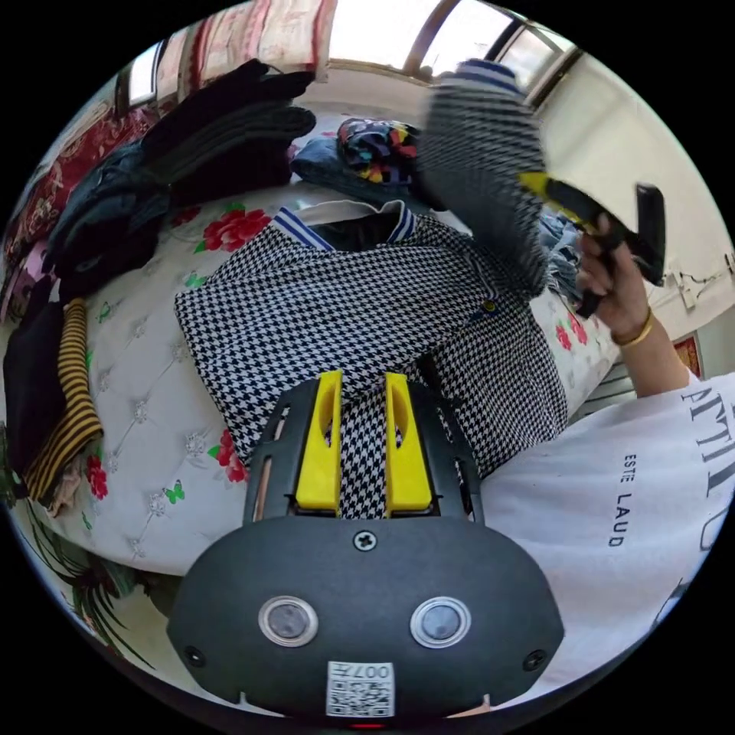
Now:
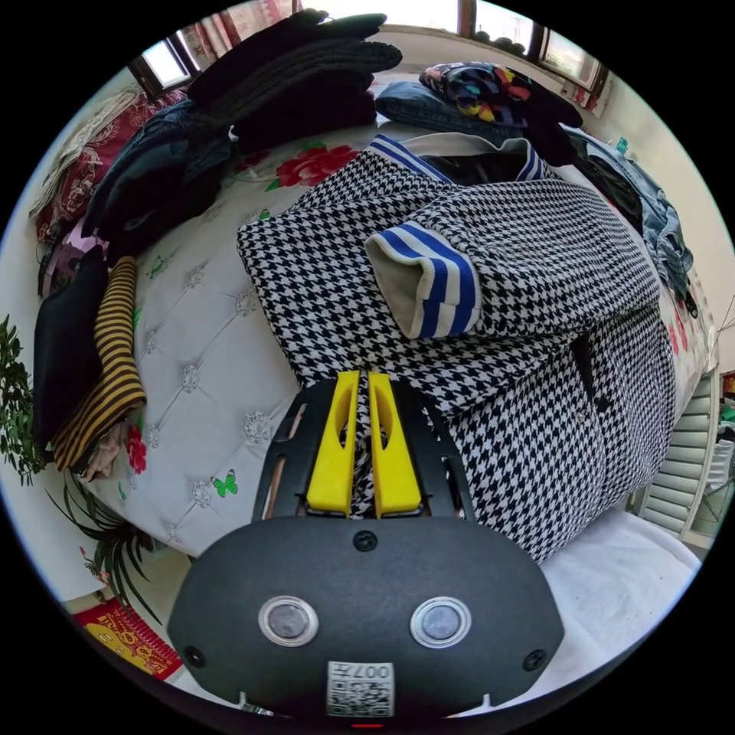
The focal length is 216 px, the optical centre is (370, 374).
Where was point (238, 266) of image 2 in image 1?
[174, 323]
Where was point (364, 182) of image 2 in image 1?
[265, 256]
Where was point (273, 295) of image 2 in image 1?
[197, 347]
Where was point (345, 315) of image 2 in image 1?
[253, 357]
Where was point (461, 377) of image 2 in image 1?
hidden
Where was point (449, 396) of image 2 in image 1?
hidden
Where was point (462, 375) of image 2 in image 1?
hidden
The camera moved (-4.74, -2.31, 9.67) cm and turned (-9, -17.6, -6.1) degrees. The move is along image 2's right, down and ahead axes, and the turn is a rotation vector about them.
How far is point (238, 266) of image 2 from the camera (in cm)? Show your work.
Same point in image 1: (174, 323)
Lens distortion: too large to triangulate
Depth ≈ 23.6 cm
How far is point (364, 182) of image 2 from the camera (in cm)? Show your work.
Same point in image 1: (265, 256)
Lens distortion: too large to triangulate
Depth ≈ 19.4 cm
